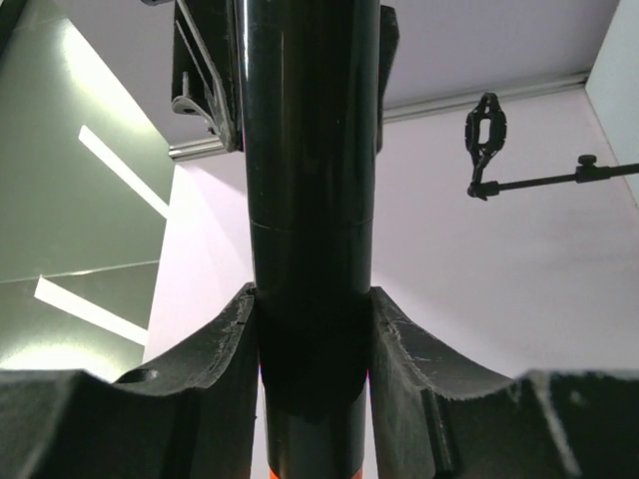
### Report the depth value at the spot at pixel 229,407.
7.9 cm

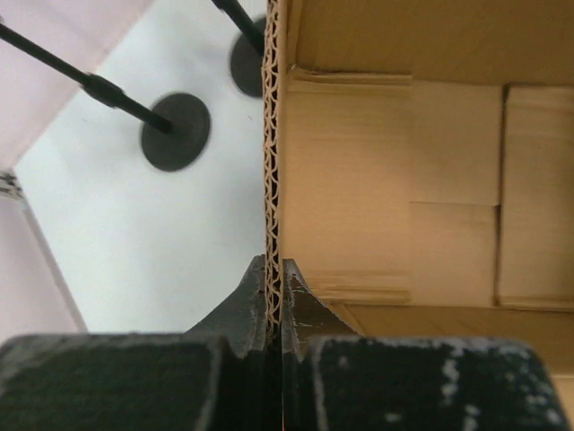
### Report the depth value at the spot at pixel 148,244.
51.7 cm

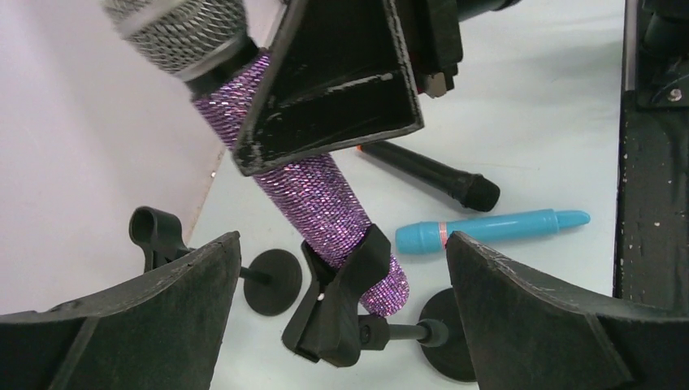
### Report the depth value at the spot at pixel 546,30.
55.1 cm

